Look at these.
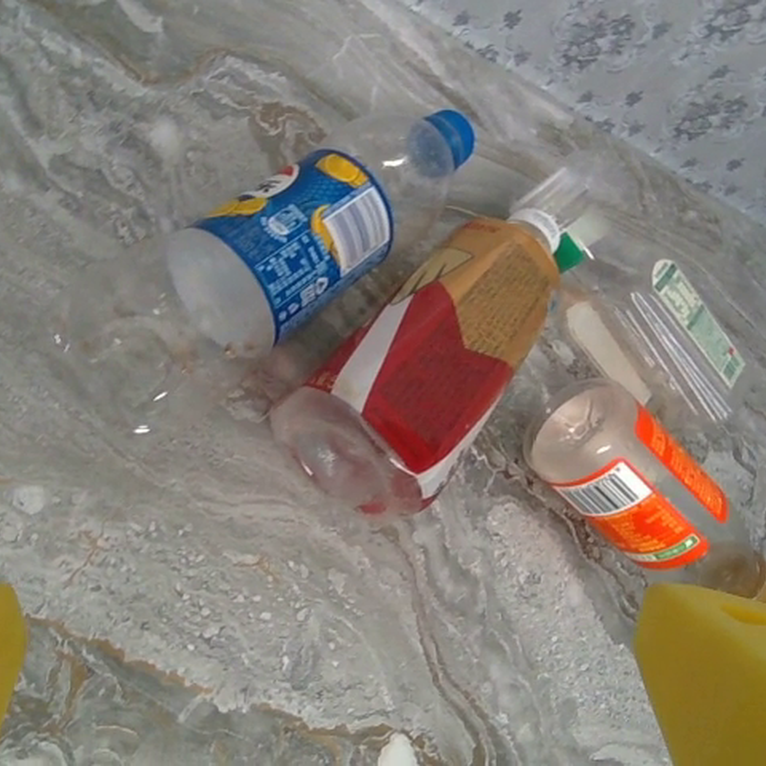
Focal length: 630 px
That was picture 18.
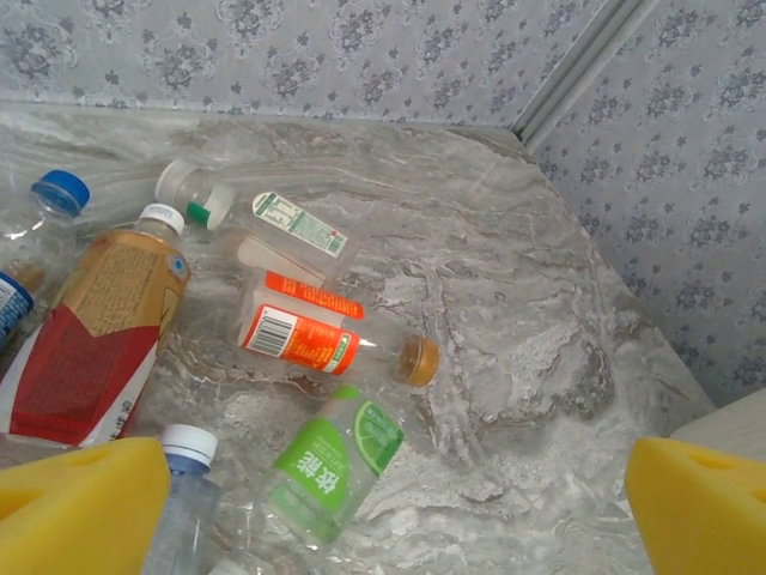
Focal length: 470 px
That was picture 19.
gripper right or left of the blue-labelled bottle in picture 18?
right
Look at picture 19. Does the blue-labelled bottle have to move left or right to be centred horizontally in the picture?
right
